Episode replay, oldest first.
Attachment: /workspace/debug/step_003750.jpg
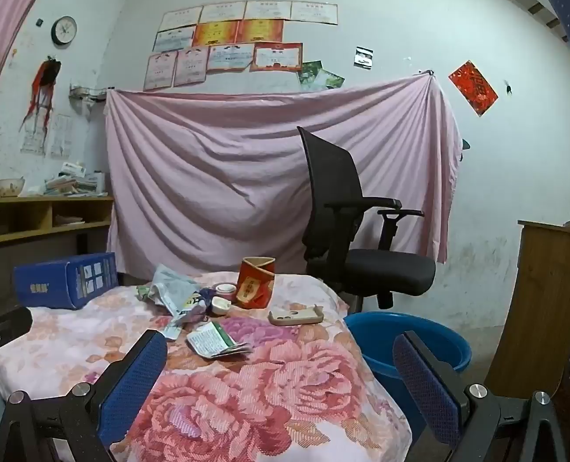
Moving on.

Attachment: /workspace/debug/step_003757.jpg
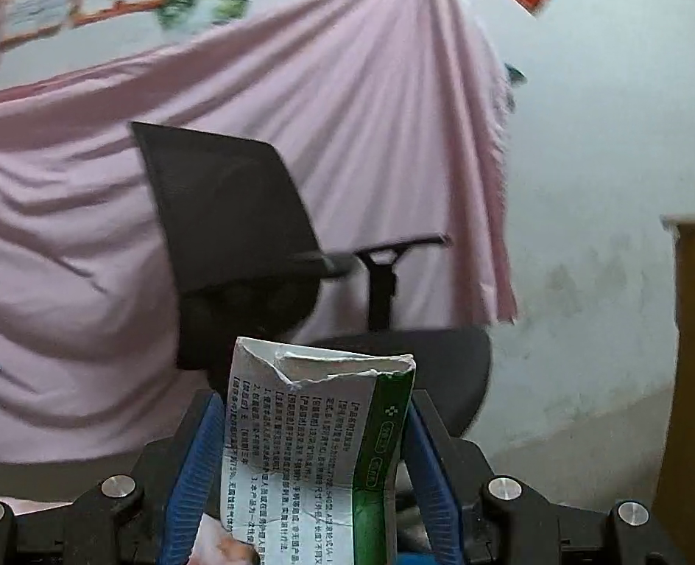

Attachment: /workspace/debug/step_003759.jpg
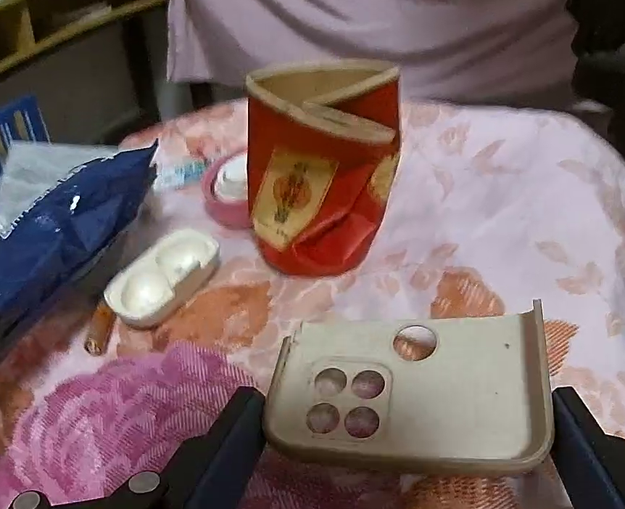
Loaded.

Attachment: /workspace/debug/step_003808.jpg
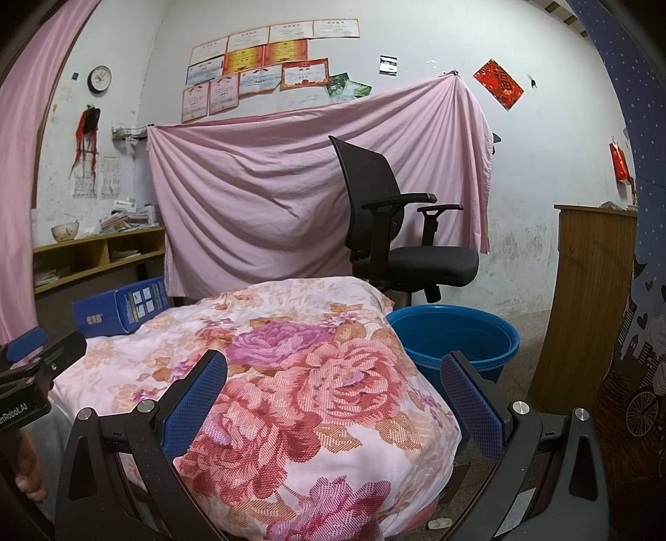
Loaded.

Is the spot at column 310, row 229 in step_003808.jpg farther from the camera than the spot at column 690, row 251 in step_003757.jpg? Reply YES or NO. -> YES
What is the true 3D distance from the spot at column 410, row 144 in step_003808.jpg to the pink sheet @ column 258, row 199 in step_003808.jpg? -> 0.84m
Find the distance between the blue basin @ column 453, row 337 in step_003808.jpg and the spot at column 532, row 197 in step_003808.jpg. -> 1.40m
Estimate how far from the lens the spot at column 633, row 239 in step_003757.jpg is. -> 1.36m
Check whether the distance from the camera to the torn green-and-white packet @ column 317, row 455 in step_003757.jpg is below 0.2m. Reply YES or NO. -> YES
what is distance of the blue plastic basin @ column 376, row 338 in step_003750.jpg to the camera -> 0.54m
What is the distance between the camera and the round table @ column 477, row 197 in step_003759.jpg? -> 0.20m
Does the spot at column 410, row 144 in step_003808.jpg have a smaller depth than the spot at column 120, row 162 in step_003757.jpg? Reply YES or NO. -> NO
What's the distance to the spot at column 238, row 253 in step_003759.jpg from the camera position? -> 0.21m
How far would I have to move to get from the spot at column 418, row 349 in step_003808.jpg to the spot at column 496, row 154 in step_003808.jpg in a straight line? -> 1.37m
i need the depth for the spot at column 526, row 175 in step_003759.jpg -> 0.20m
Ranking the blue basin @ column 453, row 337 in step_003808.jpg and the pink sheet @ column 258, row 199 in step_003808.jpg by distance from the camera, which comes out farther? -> the pink sheet
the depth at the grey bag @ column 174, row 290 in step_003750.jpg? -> 0.38m
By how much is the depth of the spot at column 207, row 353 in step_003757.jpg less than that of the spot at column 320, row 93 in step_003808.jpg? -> 0.45m
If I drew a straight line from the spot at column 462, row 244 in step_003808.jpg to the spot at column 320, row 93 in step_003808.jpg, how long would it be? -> 1.14m
